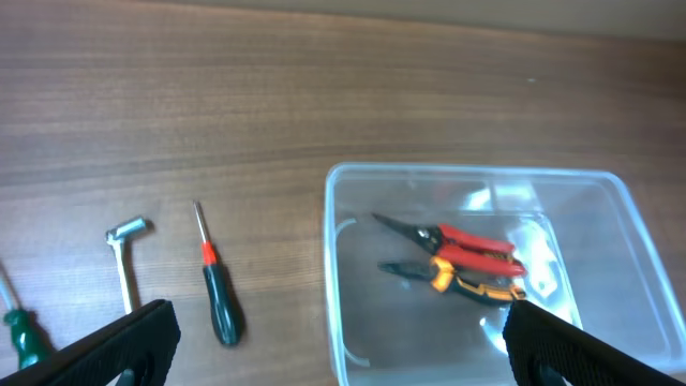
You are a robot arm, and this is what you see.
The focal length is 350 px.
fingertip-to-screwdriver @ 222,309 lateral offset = 10.9 centimeters to the left
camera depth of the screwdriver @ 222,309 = 31.0 centimeters
